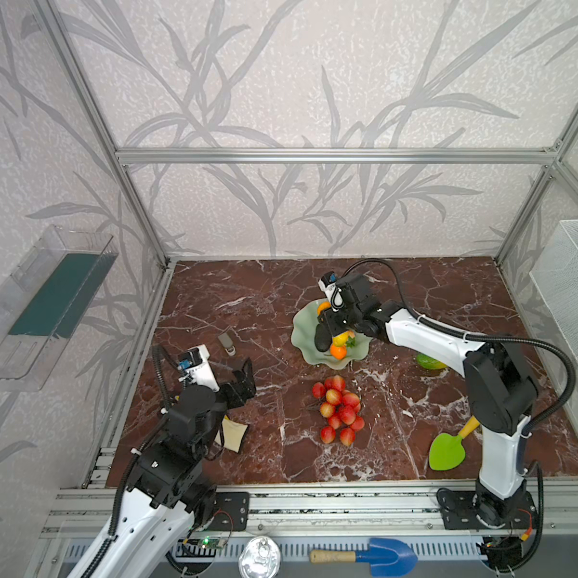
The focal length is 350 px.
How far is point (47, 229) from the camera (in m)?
0.769
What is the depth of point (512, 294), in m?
1.204
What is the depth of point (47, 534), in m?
0.739
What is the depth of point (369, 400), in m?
0.920
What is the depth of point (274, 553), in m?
0.660
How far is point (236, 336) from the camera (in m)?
1.040
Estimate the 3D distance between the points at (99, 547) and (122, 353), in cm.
64.9
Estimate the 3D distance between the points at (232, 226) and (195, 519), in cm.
82.2
